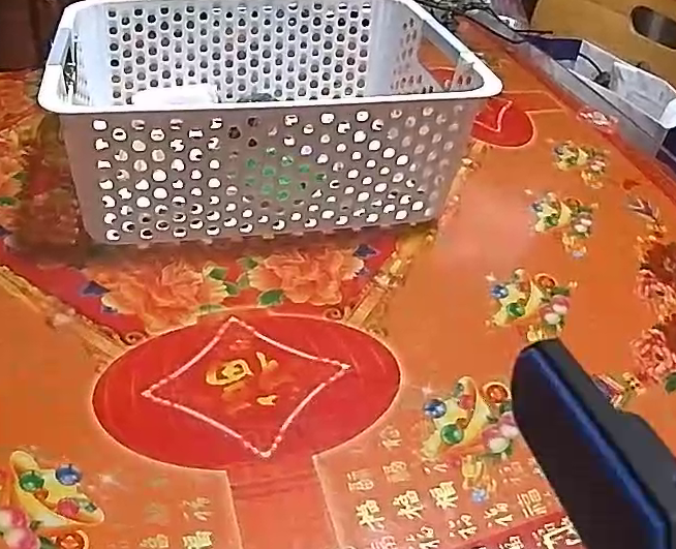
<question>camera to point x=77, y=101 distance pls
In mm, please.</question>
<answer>455</answer>
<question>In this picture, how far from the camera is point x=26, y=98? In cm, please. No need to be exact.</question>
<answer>57</answer>
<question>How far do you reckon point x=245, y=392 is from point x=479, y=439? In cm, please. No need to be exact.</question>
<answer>14</answer>
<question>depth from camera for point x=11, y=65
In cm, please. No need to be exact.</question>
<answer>61</answer>
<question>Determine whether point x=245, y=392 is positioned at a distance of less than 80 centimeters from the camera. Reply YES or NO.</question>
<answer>YES</answer>
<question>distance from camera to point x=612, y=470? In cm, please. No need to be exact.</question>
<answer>8</answer>
